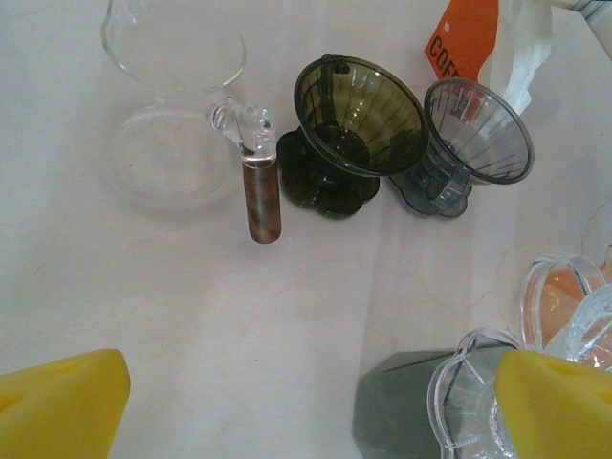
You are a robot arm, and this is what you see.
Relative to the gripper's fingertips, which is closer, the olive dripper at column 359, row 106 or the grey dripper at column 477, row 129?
the olive dripper

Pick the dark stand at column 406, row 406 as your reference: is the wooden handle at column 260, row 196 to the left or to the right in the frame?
left

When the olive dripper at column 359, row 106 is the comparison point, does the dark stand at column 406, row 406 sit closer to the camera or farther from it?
closer

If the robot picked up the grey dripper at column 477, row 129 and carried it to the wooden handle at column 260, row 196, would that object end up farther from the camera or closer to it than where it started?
closer

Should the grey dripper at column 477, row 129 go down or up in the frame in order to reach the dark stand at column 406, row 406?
down

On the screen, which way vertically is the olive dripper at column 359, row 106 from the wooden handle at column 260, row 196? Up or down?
up

